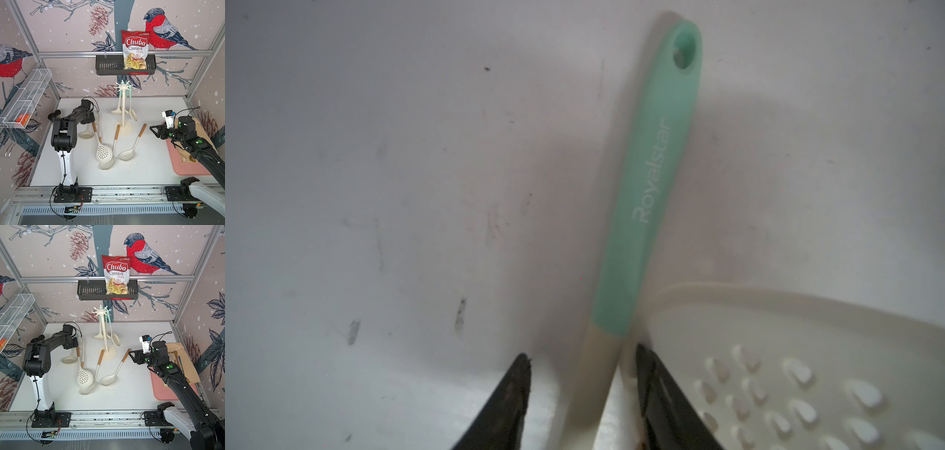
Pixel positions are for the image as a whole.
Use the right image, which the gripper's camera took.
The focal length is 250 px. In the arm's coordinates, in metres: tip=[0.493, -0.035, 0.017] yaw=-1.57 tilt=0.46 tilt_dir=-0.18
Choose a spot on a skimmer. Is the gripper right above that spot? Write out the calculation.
Skimmer: at (649, 175)
Spot straight below the gripper: (583, 362)
Offset right in the picture ≈ 0.022 m
Offset up in the picture ≈ 0.065 m
Picture right, in the arm's axes = (cos(yaw), sin(yaw)) = (cos(-1.57), sin(-1.57)) = (0.001, -1.000)
Picture up, in the arm's axes = (-sin(yaw), cos(yaw)) = (1.000, 0.001)
Move = offset right × picture right + offset up × picture up = 0.022 × (0.001, -1.000) + 0.065 × (1.000, 0.001) = (0.065, -0.022) m
Goal = tip + move = (0.493, -0.035) + (0.065, -0.022) = (0.558, -0.057) m
Length of the move = √(0.065² + (-0.022)²) = 0.069 m
Lined up (within 0.02 m)? 0.069 ≥ 0.02, so no
